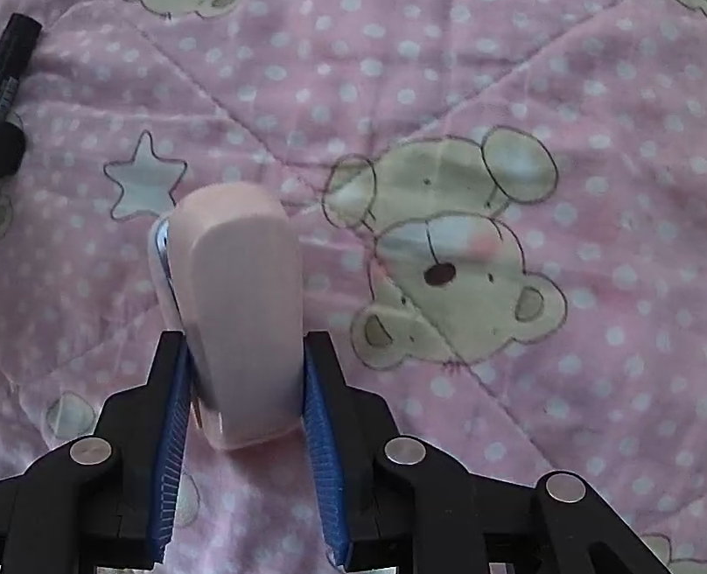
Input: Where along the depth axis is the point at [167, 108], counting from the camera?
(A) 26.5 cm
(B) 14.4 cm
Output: B
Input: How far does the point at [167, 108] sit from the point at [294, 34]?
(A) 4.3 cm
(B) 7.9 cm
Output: A
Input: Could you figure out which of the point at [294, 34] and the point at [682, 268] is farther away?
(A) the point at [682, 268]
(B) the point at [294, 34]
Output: B
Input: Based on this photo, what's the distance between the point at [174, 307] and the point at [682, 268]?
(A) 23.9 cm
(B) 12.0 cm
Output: B
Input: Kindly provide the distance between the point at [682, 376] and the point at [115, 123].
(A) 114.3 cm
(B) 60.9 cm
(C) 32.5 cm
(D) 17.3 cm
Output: D
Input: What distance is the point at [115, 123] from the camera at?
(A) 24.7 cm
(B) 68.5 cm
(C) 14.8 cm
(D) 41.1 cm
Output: C
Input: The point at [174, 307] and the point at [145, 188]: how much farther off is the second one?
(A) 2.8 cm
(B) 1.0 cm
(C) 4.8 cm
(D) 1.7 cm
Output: A
